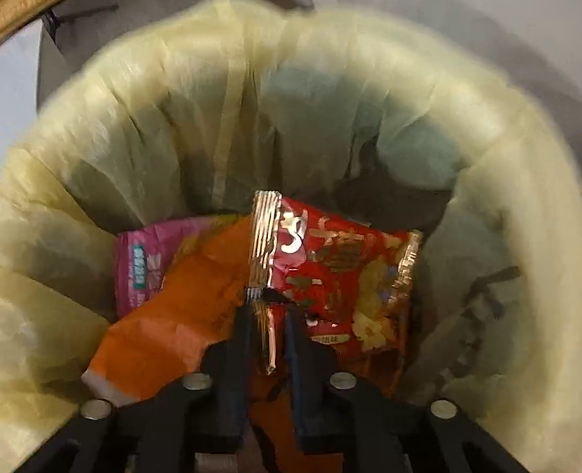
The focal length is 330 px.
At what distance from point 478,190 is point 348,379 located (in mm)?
75

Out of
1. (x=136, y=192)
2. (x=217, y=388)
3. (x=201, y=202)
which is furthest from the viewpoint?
(x=201, y=202)

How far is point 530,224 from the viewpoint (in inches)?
3.21

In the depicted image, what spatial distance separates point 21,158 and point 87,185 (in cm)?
3.4

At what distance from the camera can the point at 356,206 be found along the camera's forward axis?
0.559ft

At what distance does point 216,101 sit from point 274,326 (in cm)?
10.1

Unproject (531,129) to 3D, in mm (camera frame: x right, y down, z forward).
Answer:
(84, -36, 87)

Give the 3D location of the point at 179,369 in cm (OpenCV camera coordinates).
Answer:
(-3.7, 4.5, 10.1)

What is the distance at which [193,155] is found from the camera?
6.25 inches

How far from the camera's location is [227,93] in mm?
138

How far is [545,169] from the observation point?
0.081 metres

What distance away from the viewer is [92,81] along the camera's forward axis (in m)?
0.112

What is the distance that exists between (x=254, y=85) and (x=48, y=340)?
0.445 feet

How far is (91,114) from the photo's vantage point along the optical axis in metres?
0.113

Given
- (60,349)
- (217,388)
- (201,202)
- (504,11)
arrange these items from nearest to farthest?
(217,388), (60,349), (201,202), (504,11)

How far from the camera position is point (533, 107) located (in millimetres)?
91

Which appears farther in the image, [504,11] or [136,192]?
[504,11]

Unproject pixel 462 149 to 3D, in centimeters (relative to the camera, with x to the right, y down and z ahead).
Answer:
(6.1, -3.1, 10.4)

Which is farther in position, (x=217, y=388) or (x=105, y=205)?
(x=105, y=205)

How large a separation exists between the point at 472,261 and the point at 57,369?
154 mm

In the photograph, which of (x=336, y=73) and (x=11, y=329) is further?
(x=336, y=73)

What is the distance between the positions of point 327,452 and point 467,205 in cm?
9.2

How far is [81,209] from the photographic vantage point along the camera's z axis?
12.8 centimetres
